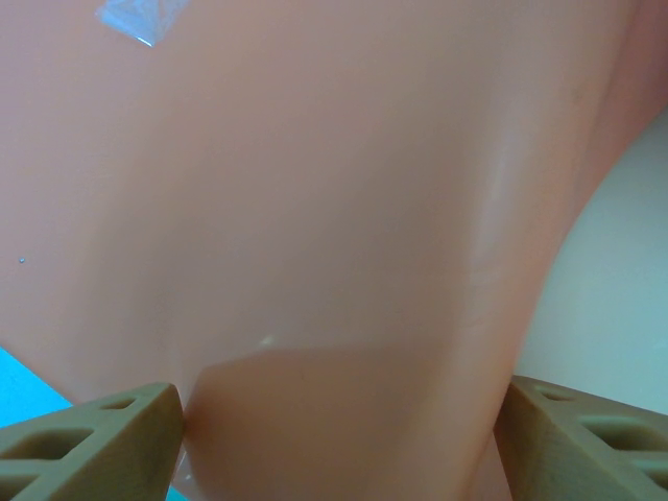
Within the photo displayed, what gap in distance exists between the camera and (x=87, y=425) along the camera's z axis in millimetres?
72

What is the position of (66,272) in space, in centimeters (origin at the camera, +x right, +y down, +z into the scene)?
(-7.7, 0.7, 11.8)

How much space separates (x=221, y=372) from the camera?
0.10 meters

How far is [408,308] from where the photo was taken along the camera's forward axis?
0.09 m

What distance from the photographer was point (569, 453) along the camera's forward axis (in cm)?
6.5

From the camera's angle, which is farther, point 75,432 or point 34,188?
point 34,188

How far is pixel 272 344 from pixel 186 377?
0.03 metres

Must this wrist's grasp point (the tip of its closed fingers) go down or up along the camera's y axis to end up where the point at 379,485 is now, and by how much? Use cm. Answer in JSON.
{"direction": "down", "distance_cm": 1.8}

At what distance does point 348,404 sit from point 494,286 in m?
0.04

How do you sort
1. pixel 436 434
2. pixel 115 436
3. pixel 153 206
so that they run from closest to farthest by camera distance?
pixel 115 436
pixel 436 434
pixel 153 206

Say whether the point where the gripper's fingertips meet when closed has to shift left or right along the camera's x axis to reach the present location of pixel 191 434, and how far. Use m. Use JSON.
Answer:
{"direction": "left", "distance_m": 0.035}

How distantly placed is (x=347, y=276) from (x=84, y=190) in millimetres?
82

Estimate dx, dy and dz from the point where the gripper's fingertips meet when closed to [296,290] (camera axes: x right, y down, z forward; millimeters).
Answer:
(-8, -24, 2)

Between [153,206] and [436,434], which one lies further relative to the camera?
[153,206]

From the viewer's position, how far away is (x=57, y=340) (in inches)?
4.69

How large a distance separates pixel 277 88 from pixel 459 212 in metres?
0.05

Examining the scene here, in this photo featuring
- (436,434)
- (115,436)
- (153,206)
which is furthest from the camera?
(153,206)

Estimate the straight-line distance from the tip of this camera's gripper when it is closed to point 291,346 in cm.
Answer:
1.5

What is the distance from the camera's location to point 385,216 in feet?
0.30

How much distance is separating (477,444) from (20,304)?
0.439 ft

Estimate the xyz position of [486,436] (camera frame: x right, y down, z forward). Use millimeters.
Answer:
(35, 42, 90)

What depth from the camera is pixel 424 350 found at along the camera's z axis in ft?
0.29

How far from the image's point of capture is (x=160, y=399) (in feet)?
0.28

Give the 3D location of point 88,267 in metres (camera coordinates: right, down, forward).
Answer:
(-0.070, 0.006, 0.116)

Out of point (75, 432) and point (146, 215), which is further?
point (146, 215)

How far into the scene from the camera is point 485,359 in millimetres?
89

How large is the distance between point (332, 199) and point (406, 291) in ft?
0.09
